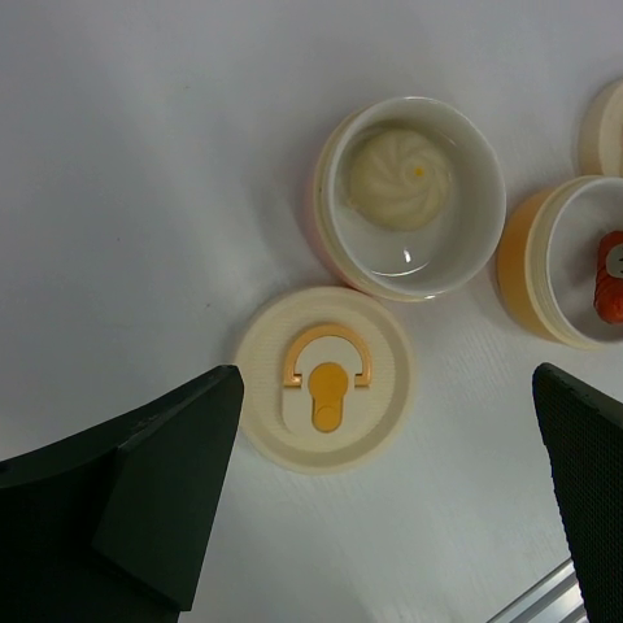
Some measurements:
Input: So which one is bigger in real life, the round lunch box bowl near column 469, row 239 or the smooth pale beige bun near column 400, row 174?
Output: round lunch box bowl
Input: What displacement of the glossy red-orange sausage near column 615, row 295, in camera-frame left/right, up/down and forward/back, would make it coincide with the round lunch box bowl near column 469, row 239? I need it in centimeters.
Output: left by 10.0, then up by 3.3, then back by 2.1
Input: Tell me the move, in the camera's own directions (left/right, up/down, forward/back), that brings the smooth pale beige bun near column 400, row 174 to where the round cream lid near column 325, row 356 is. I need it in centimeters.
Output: left by 4.4, then down by 10.2, then forward by 2.6
